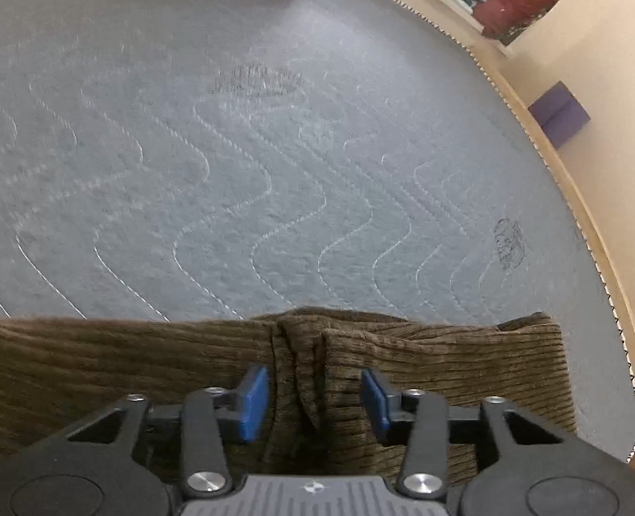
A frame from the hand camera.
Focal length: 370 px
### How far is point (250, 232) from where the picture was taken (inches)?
9 in

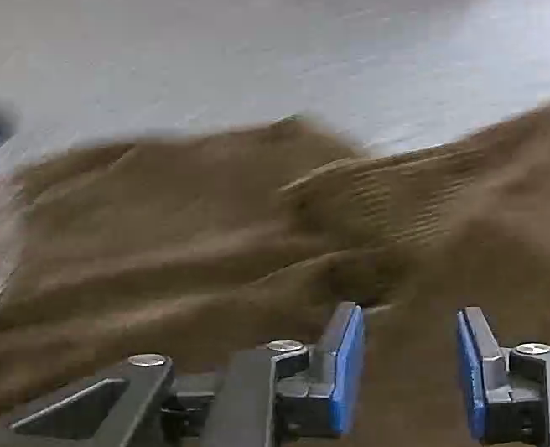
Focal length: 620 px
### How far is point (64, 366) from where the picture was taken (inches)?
17 in

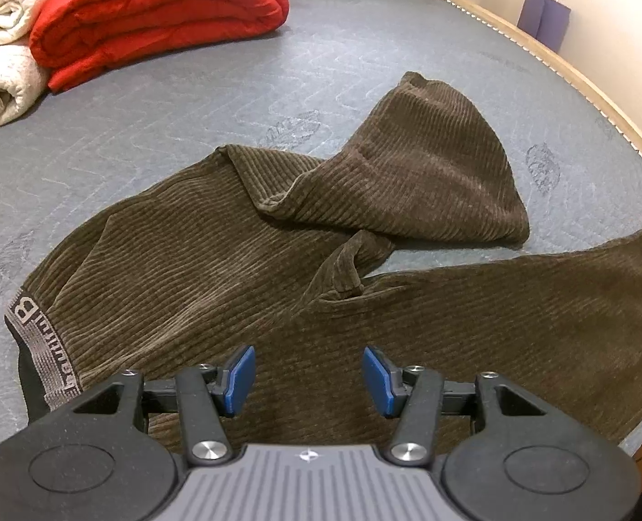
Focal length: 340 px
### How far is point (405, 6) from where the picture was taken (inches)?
38 in

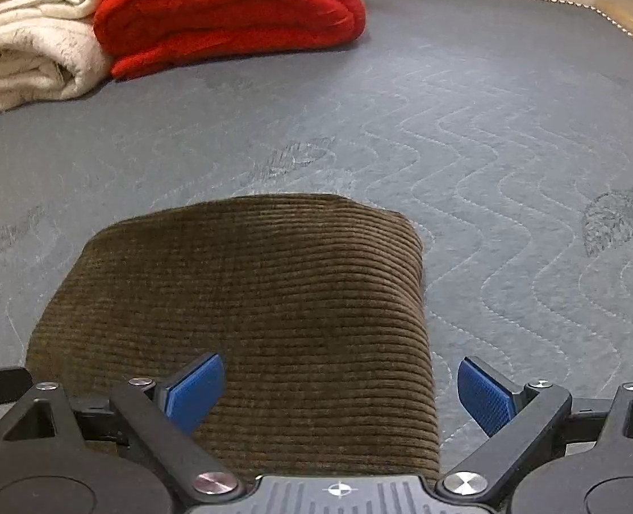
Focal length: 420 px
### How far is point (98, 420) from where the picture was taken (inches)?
3 in

